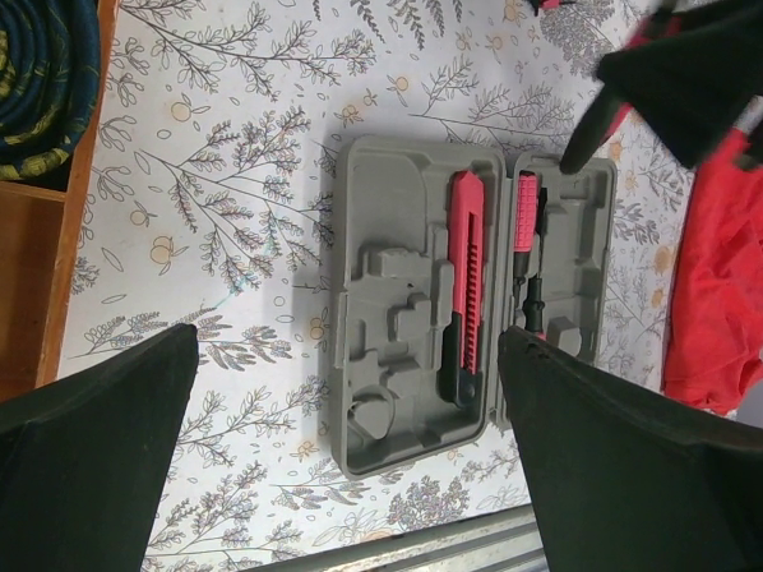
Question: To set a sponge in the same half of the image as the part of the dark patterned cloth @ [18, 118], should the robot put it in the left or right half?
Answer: left

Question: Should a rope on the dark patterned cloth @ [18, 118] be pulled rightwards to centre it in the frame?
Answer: yes

